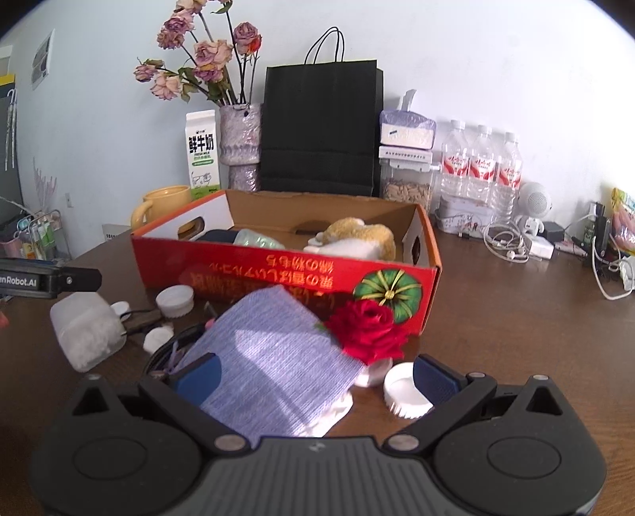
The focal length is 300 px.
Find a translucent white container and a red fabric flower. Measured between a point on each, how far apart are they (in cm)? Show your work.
Translucent white container: at (85, 329), depth ≈ 19.2 cm
Red fabric flower: at (368, 329), depth ≈ 20.4 cm
Difference across the image ≈ 23.4 cm
Depth difference = 20.4 − 19.2 = 1.2 cm
Straight-line distance = √(difference across the image² + depth difference²) = √(23.4² + 1.2²) = 23.4 cm
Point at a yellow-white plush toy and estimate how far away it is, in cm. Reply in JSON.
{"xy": [357, 237], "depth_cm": 32.3}
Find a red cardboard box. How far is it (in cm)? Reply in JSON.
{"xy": [246, 270], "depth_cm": 26.7}
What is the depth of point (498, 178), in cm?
51.2
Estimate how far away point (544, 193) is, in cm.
47.0
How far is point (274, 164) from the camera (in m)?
0.611
